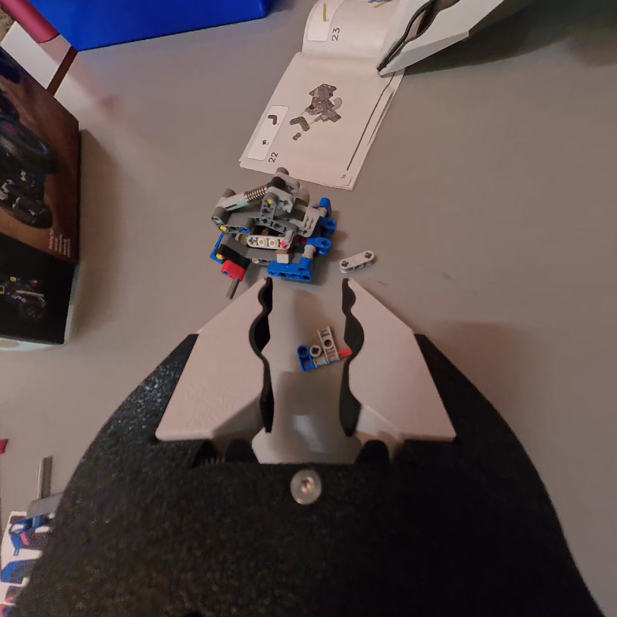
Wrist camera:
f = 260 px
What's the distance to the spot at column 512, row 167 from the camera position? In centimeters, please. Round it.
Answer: 18 centimeters
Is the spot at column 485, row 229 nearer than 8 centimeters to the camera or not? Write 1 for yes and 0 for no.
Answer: 0
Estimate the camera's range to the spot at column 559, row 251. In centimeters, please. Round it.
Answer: 16 centimeters
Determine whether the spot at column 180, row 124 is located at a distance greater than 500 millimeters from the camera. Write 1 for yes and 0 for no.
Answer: 0
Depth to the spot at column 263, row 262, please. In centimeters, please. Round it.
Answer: 18 centimeters
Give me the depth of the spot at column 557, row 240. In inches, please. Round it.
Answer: 6 inches
